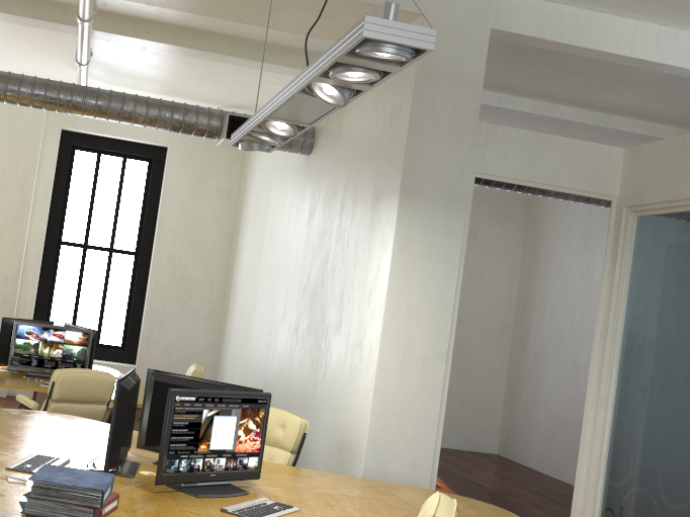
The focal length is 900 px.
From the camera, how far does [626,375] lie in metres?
7.05

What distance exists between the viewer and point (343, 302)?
7.74 m

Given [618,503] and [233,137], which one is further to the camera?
[618,503]

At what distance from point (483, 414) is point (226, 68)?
7250 millimetres

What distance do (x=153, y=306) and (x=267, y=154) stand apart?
300cm

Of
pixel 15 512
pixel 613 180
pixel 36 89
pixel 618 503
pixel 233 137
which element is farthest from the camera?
pixel 36 89

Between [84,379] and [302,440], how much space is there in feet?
6.98

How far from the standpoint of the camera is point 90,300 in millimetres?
20231

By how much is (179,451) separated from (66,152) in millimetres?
9196

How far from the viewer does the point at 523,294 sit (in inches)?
575

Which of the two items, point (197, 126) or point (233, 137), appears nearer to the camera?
point (233, 137)

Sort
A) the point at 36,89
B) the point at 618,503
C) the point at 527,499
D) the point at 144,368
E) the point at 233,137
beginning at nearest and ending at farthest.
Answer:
the point at 233,137 < the point at 618,503 < the point at 36,89 < the point at 527,499 < the point at 144,368

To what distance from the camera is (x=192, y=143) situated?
13.3m

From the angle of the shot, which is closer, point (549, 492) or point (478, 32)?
point (478, 32)

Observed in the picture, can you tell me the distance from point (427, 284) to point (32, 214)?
25.2ft

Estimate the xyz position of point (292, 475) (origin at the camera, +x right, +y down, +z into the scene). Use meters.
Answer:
(-0.34, 1.40, 5.78)

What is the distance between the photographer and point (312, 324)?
8.57 meters

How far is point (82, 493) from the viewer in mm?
3500

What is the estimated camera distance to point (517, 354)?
14496 mm

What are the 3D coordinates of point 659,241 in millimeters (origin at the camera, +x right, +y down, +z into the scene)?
(2270, -125, 6946)

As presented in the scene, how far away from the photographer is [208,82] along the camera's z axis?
11003 millimetres

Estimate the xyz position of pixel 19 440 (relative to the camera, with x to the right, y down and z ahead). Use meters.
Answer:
(-2.03, 1.14, 5.39)

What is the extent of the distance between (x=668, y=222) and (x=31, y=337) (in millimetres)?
5883
